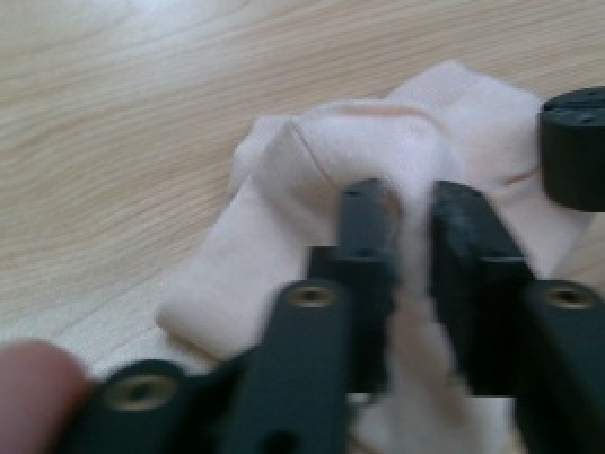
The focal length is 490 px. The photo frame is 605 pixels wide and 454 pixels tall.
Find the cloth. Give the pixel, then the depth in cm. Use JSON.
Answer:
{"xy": [355, 147], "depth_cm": 10.4}

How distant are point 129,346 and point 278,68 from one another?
0.325ft

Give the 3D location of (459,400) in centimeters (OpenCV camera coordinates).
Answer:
(3.2, 3.5, 9.7)

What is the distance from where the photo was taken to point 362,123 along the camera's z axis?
107 mm

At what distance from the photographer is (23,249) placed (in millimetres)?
129

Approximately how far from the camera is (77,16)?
0.16m

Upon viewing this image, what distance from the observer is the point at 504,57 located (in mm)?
187

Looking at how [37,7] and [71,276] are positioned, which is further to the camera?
[37,7]

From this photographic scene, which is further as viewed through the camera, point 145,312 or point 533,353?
point 145,312

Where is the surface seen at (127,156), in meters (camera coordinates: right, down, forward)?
(-0.049, -0.020, 0.144)

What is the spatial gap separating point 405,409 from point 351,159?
53 millimetres

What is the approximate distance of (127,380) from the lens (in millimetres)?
65

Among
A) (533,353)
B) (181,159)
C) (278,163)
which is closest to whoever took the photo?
(533,353)

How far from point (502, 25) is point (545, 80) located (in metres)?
0.03

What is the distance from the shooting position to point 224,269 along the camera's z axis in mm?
115

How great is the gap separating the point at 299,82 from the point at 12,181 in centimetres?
8.8

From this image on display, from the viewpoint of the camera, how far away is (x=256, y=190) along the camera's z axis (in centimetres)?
12.4

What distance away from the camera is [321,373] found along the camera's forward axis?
5.7cm
